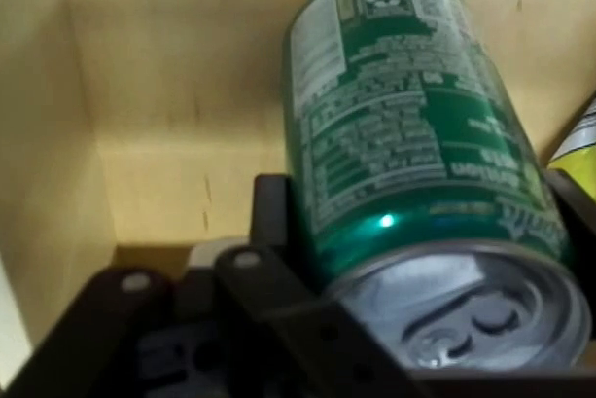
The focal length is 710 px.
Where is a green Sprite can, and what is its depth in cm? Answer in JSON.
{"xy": [432, 223], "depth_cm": 12.3}
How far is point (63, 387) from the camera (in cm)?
9.3
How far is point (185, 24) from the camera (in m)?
0.23
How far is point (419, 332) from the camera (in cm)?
13.3
